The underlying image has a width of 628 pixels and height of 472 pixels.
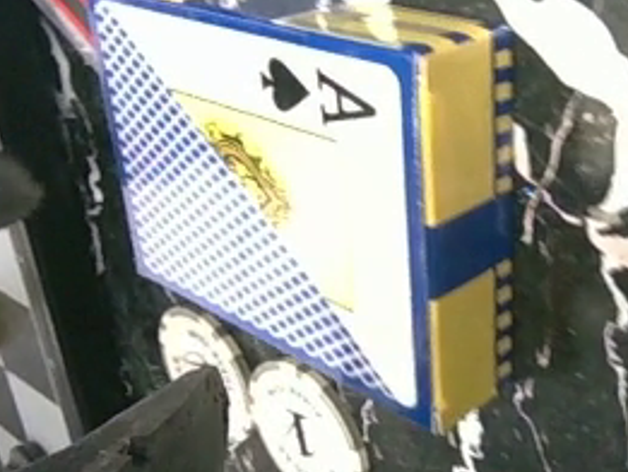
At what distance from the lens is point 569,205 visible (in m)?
0.145

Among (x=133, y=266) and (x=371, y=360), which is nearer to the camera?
(x=371, y=360)

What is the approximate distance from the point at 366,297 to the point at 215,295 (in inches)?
1.90

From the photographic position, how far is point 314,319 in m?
0.173

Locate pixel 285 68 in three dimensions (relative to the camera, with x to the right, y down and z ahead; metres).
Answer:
(-0.004, -0.027, 0.153)

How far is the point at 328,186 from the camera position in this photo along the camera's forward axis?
0.156 metres

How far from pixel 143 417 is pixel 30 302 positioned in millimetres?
174

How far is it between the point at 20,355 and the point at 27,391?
0.051ft

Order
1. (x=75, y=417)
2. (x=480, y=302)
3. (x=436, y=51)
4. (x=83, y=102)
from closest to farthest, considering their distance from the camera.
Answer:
(x=436, y=51)
(x=480, y=302)
(x=83, y=102)
(x=75, y=417)

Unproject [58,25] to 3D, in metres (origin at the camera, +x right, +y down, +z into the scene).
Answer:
(-0.059, -0.049, 0.231)

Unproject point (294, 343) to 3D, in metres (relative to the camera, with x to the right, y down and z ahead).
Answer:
(-0.003, 0.020, 0.181)

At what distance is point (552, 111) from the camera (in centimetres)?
14.1

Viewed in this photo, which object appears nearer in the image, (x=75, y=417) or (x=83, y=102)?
(x=83, y=102)

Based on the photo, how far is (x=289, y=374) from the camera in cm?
22.2

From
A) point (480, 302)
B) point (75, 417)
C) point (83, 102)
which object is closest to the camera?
point (480, 302)

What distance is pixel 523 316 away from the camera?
0.161 m

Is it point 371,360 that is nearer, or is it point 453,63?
point 453,63

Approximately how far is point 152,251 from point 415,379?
7.8 cm

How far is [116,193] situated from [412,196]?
140 millimetres

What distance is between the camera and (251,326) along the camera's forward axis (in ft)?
0.626

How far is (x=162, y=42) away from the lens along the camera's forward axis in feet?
0.583

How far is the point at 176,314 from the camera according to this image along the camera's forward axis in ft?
0.835

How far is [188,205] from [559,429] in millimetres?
85
